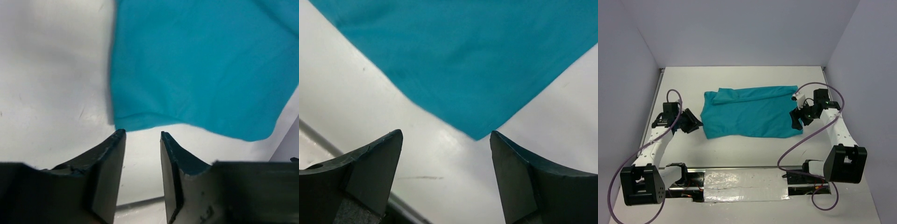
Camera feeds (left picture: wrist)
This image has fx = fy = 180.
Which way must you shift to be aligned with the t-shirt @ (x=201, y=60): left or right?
Going by the photo, right.
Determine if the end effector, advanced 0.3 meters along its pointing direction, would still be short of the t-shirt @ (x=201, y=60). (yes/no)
No
